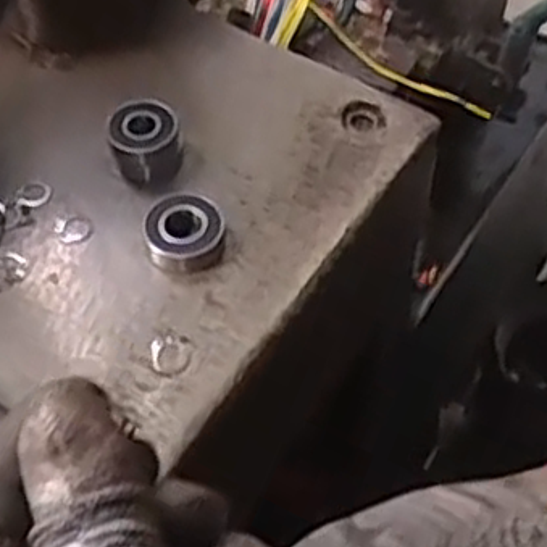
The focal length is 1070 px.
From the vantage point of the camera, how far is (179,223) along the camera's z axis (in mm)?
432

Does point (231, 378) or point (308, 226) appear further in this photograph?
point (308, 226)

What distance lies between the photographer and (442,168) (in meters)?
0.698

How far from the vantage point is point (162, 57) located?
512 mm

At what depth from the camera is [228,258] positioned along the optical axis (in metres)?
0.437

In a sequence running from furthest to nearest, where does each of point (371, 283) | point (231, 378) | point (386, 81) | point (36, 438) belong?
point (371, 283) > point (386, 81) > point (231, 378) > point (36, 438)

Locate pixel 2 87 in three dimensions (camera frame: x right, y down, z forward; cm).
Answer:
(-12.8, -8.8, 49.7)

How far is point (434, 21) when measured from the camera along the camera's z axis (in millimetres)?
647

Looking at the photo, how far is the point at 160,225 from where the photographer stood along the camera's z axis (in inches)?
17.01

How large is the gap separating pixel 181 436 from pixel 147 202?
0.113 m

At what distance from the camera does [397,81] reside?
617 mm

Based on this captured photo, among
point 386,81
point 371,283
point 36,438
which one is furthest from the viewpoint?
point 371,283

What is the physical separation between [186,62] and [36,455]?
30.9 cm

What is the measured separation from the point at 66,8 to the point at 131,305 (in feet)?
0.530

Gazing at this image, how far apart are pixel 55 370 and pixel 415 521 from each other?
16.5 cm

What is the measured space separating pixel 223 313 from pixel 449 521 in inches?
5.89

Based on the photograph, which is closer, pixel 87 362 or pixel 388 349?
pixel 87 362

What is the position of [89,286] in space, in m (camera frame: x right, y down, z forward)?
(-0.074, 0.005, 0.429)

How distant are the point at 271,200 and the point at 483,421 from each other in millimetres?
480

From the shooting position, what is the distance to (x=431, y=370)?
86.8cm

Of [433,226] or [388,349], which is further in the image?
[388,349]

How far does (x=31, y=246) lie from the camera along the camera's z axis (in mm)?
441

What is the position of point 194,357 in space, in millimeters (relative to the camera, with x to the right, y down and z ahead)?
(-30, 32, 412)
